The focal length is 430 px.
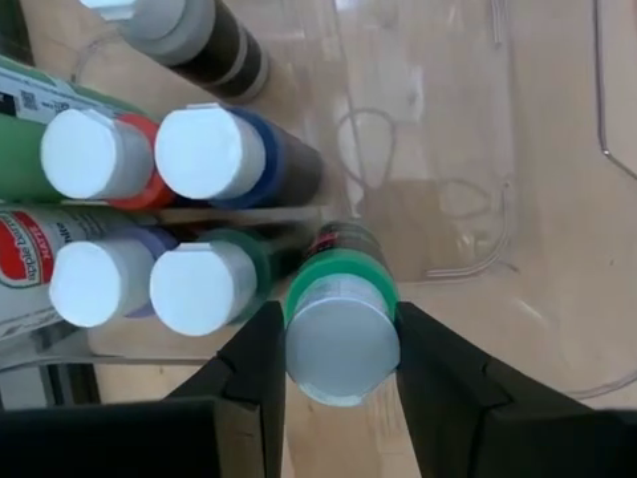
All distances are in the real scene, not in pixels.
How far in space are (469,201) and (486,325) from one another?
5.7 cm

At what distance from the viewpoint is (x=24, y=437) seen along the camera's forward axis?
1.36 inches

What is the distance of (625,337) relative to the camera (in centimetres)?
18.5

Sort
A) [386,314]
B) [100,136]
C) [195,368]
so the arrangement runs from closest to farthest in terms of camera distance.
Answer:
[386,314] < [100,136] < [195,368]

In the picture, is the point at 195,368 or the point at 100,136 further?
the point at 195,368

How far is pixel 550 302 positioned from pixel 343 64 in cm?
13.9

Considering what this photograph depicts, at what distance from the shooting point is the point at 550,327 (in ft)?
0.626

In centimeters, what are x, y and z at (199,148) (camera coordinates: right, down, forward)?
(-3.0, -2.3, 10.6)

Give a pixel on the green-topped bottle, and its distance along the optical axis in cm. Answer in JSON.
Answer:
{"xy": [198, 282], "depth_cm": 11.0}

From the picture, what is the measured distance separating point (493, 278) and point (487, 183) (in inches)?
1.64

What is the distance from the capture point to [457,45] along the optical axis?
0.611ft

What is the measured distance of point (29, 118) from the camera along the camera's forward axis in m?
0.127

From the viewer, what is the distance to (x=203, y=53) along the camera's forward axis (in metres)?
0.150

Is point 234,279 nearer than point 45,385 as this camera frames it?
Yes

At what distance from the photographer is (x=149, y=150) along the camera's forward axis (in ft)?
0.402

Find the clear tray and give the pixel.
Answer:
(616, 266)

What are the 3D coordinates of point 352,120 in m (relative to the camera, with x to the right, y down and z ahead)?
(0.015, -0.054, 0.198)

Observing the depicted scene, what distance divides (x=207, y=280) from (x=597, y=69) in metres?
0.175

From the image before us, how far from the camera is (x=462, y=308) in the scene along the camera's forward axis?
197mm
